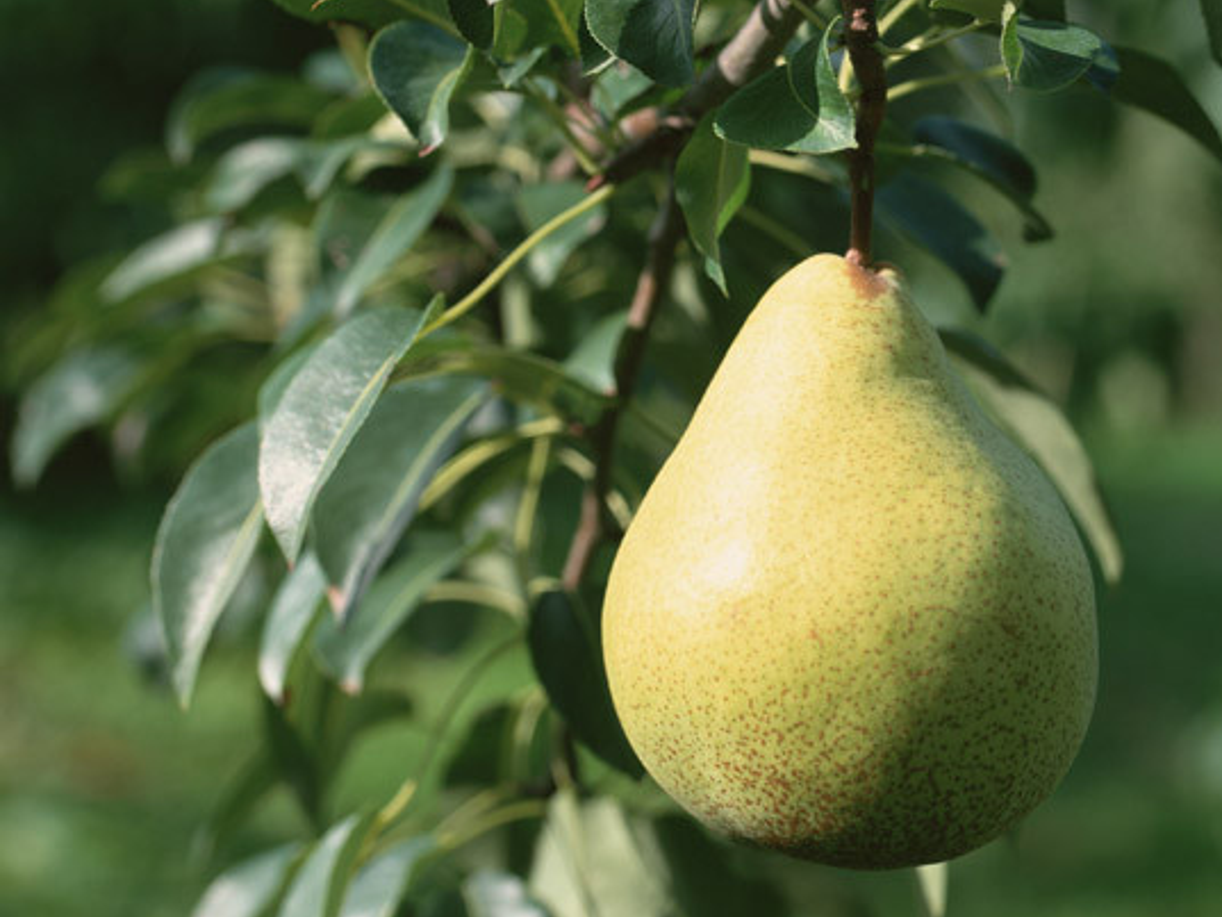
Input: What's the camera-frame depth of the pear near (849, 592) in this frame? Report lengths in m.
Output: Around 0.356m
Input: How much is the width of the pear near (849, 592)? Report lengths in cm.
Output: Around 7.6cm
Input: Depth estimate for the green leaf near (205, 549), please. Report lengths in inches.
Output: Around 17.7in
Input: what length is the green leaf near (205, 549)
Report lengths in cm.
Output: Around 5.3cm
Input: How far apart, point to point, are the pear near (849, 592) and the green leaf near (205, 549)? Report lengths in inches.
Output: Around 5.9in
